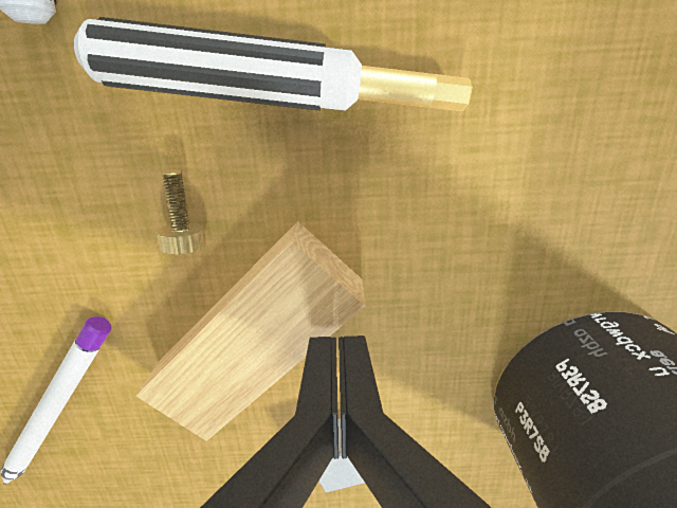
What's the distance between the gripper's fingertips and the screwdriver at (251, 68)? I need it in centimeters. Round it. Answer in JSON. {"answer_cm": 8}
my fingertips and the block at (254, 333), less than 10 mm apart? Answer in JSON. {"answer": false}
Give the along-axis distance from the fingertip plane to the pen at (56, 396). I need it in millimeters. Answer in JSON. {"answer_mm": 22}
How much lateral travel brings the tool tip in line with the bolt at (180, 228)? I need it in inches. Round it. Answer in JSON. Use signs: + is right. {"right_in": -2}
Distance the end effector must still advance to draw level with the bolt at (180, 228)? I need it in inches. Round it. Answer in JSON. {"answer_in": 1}
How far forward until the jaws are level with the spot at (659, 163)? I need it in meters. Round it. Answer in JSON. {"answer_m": 0.03}
